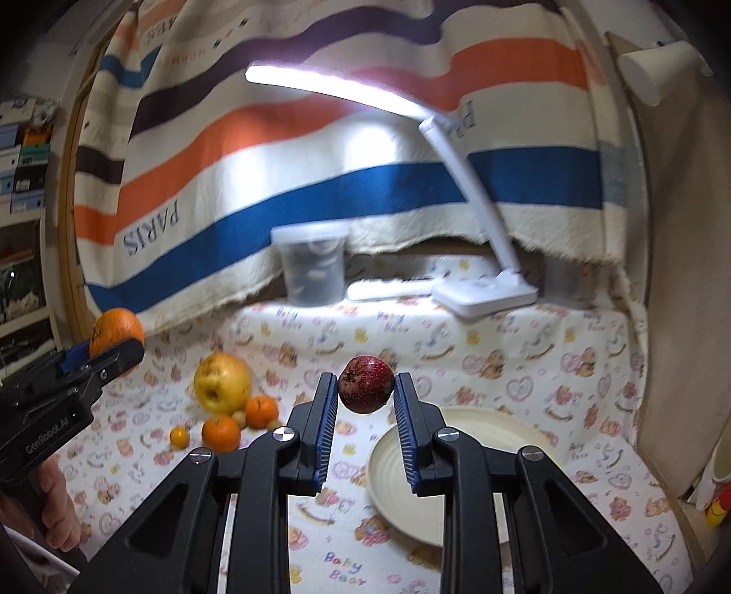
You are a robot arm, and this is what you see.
How far is the point at (493, 268) from the point at (319, 283) (meters)? -> 0.257m
How far away from the viewer does the point at (410, 182) sit (meters)? -> 0.335m
what is distance of the point at (493, 268) to the camera
Answer in meters. -> 0.392m
Identify the one closer to the camera: the point at (421, 202) or the point at (551, 310). -> the point at (551, 310)
What's the camera depth reading for the point at (319, 283) (meters)? -> 0.351m
Depth to the point at (288, 239), please. Answer in meters. -> 0.325m
